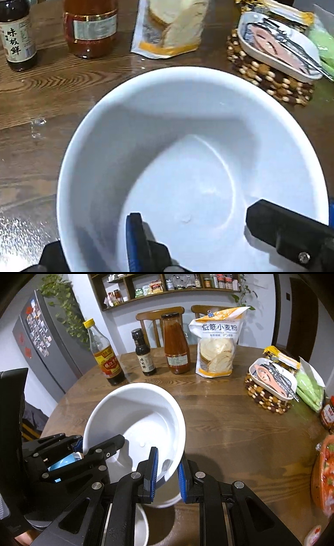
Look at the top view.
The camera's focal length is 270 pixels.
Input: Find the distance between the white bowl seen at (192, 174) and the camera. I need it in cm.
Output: About 14cm.
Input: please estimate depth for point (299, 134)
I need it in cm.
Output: 11cm from the camera.
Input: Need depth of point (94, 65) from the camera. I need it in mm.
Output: Looks like 340mm.
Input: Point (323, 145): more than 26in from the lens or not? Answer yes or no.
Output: No.
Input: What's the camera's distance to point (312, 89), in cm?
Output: 39cm from the camera.
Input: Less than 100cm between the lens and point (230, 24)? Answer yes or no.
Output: Yes.
